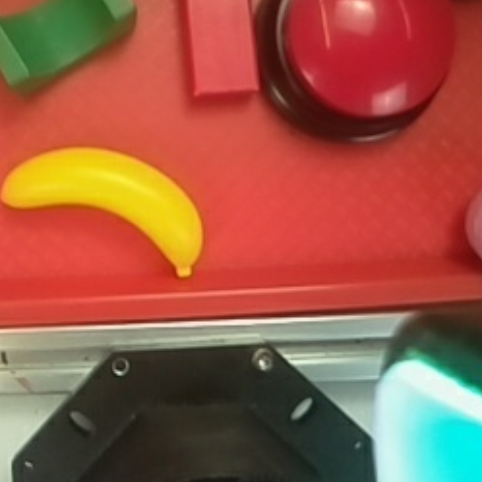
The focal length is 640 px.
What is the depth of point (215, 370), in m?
0.27
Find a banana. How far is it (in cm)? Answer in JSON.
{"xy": [103, 198], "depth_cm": 26.1}
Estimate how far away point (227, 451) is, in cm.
22.0
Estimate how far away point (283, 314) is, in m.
0.28
